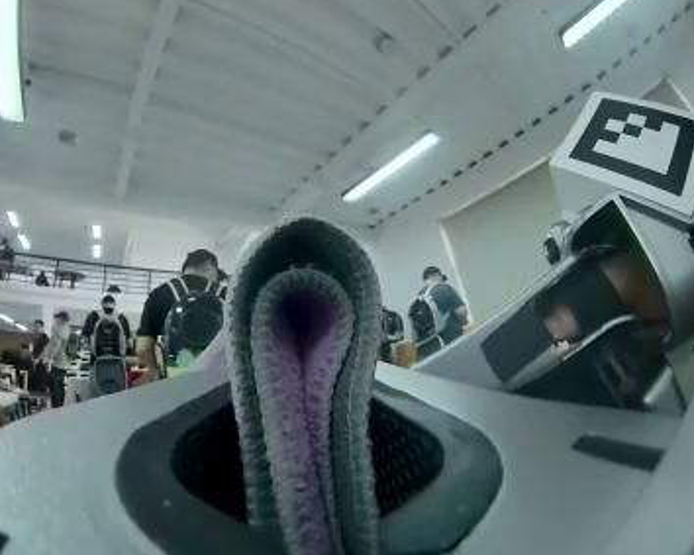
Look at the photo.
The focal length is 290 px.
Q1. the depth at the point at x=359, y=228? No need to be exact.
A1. Approximately 504 centimetres.

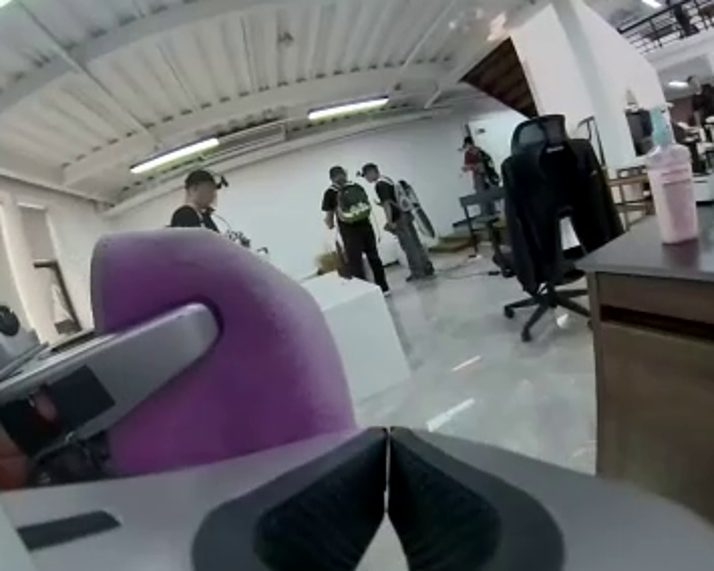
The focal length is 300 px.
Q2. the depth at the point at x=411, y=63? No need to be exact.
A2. Approximately 359 centimetres.

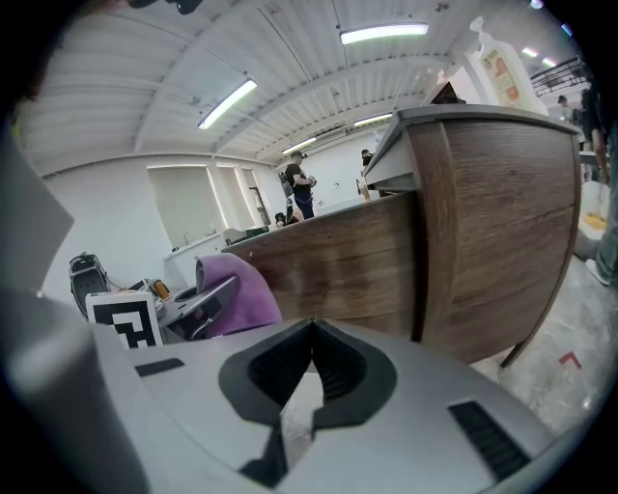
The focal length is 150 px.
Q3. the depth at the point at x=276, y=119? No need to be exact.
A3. Approximately 281 centimetres.

